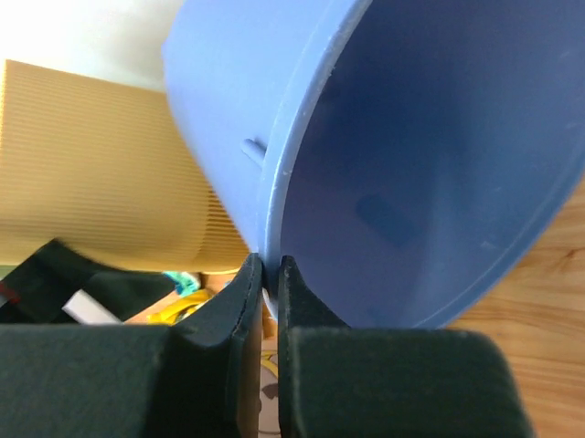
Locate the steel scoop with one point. No steel scoop in this image
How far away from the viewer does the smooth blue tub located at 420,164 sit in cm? 22.3
